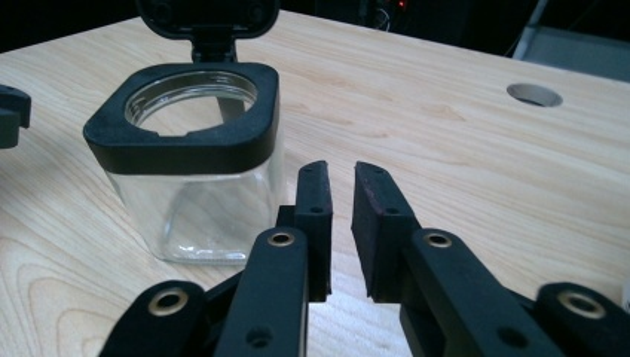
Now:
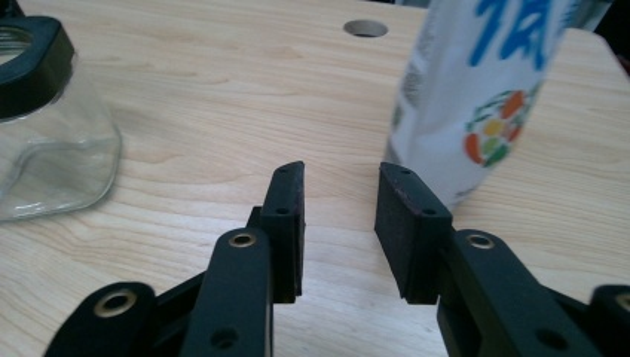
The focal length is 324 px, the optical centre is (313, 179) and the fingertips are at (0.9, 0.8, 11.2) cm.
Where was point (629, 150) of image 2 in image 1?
out of view
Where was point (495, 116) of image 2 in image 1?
out of view
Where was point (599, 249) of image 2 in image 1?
out of view
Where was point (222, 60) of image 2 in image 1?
[377, 111]
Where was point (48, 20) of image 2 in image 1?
[266, 68]
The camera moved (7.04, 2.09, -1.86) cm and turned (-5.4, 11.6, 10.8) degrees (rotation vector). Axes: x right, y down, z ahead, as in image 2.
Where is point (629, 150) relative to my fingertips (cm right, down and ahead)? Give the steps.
Match in image 1: out of view, so can't triangulate
Depth ≈ 22.3 cm
Right of the camera ≈ 21.9 cm
Down from the camera ≈ -2.0 cm
Offset = (right, down, depth) - fingertips = (21.9, -2.0, 22.3) - (0.9, 0.8, 11.2) = (21.0, -2.8, 11.1) cm
Is that point where the fingertips would close? no
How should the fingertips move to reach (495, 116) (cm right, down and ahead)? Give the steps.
Match in image 1: out of view, so can't triangulate
Depth ≈ 12.7 cm
Right of the camera = (x - centre x) × depth / focal length = (495 - 313) × 12.7 / 324 = 7.1 cm
Down from the camera = (y - centre y) × depth / focal length = (116 - 179) × 12.7 / 324 = -2.5 cm
Offset = (right, down, depth) - fingertips = (7.1, -2.5, 12.7) - (0.9, 0.8, 11.2) = (6.2, -3.3, 1.5) cm
Is that point where the fingertips would close? no
